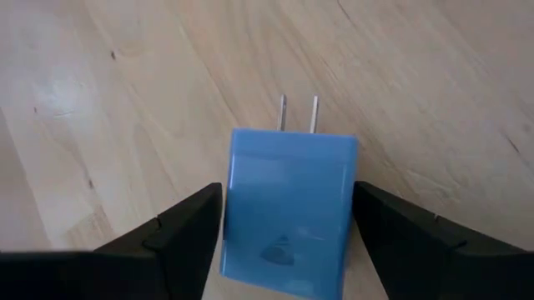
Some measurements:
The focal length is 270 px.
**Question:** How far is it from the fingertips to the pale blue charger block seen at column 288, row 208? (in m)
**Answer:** The gap is 0.020 m.

